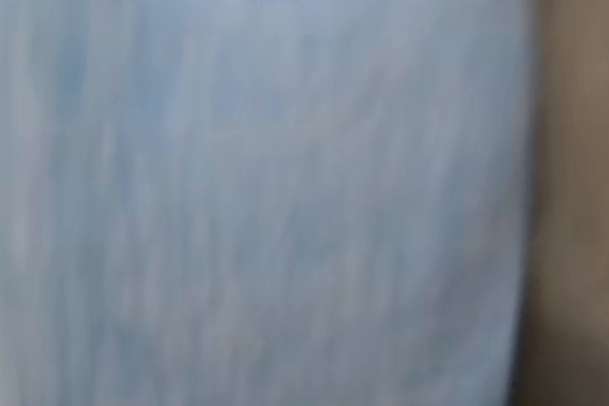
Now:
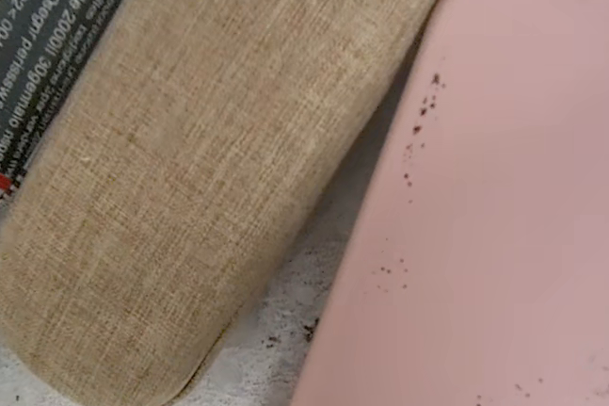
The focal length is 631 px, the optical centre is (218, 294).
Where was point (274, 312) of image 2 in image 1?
out of view
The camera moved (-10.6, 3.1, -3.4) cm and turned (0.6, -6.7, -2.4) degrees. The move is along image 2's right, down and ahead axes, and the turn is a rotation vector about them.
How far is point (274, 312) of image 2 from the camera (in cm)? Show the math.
Match in image 1: out of view, so can't triangulate
Estimated depth ≈ 17.1 cm
